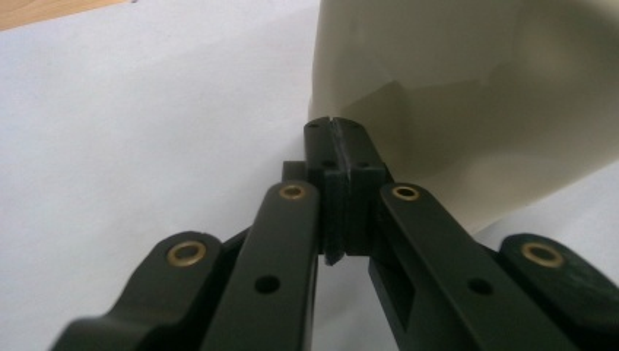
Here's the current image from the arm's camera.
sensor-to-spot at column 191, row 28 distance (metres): 0.184
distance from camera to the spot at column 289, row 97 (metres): 0.166
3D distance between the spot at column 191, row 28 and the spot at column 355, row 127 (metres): 0.134
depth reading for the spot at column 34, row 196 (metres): 0.129
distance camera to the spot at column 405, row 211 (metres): 0.074
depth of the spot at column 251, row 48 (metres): 0.180
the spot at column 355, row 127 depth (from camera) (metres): 0.107
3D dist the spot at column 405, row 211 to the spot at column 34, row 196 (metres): 0.146
